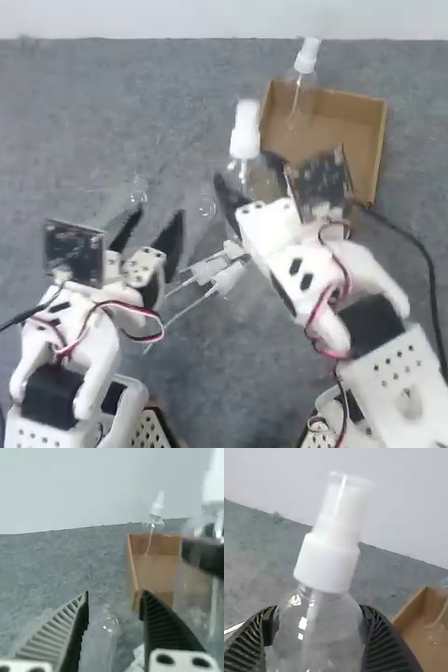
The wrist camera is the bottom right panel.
> Depth ordering question: the surface at (274, 567) in front of the surface at (300, 599) relative to the camera? Yes or no?
no
> Estimate the distance from the camera to the surface at (249, 658). Report lengths in m. Answer in a sentence.
In camera coordinates, the surface at (249, 658) has a depth of 0.091 metres.
> distance from camera to the surface at (384, 512)? Report lengths in m. Tell me briefly.
The surface at (384, 512) sits 0.600 metres from the camera.
> How far is the surface at (406, 497) from where the picture was taken? Report lengths in m. Answer in a sentence.
The camera sees the surface at (406, 497) at a depth of 0.559 metres.
> Find the depth of the surface at (338, 455). Report lengths in m. Answer in a sentence.
The camera is separated from the surface at (338, 455) by 0.571 metres.
